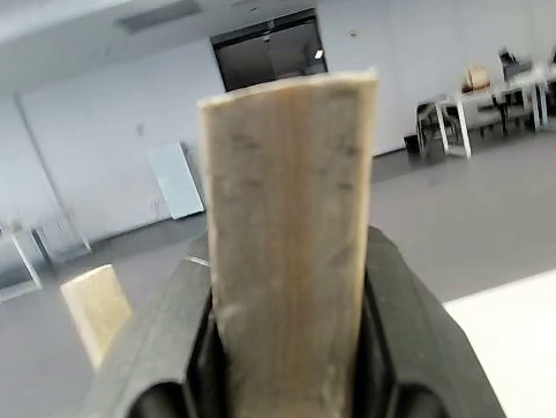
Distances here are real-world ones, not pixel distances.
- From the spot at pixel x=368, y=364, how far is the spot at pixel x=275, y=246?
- approx 1.0 inches
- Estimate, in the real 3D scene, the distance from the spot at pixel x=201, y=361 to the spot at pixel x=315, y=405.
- Looks like 0.9 inches.
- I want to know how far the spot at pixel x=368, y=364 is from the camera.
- Depth: 2.4 inches.
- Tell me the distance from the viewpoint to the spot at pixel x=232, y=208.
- Estimated at 2.4 inches.
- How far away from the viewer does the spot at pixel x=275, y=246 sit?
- About 2.4 inches from the camera.
